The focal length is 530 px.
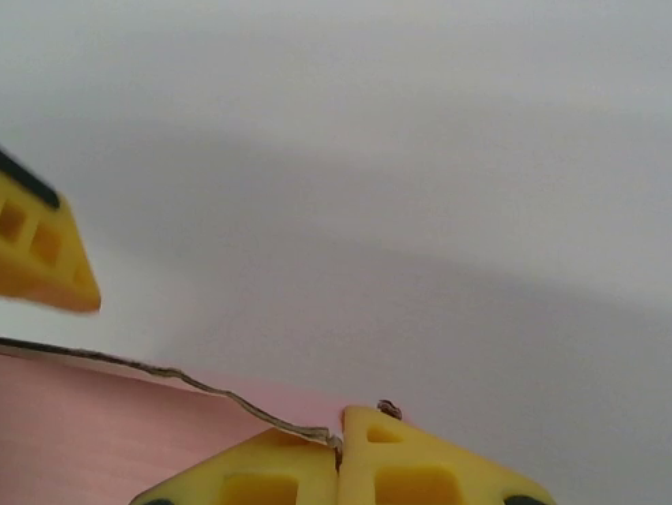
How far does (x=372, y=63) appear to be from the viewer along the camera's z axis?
32.0 centimetres

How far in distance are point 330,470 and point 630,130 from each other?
9.47 inches

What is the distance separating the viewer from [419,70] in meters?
0.307

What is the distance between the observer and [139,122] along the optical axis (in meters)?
0.348

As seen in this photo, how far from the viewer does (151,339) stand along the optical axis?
25.4 centimetres

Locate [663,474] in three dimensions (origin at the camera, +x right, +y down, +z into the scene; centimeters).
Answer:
(10.7, 7.2, 17.6)

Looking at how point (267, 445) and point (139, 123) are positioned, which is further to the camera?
point (139, 123)

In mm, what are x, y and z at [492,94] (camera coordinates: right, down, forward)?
(84, -84, 282)

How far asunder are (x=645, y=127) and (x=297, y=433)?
0.240 m

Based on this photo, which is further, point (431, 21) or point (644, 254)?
point (431, 21)

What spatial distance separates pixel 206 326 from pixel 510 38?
230 millimetres

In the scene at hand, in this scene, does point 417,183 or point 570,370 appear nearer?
point 570,370

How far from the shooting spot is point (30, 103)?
395 mm

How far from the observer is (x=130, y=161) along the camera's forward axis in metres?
0.329

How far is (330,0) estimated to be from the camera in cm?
36.7

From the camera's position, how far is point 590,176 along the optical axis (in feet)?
0.789

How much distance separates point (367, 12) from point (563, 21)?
0.123 m
